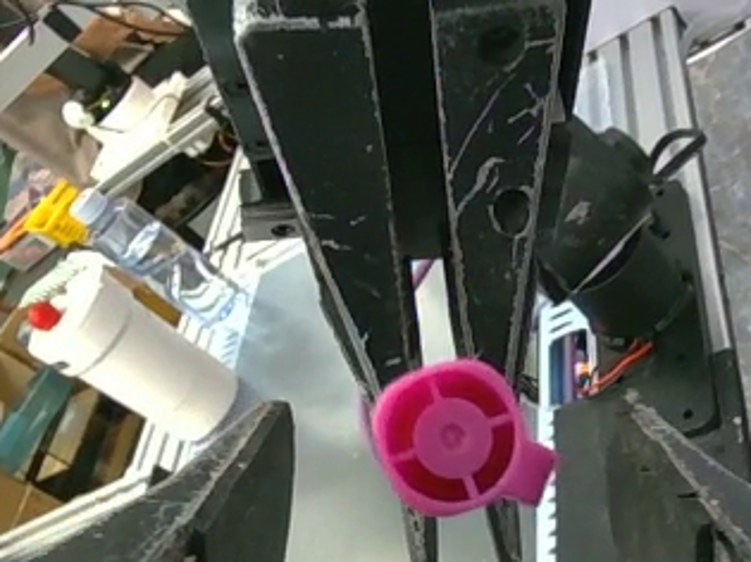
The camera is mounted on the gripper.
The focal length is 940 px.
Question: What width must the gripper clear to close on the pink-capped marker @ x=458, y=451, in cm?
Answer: 1.2 cm

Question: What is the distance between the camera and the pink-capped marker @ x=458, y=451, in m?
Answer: 0.072 m

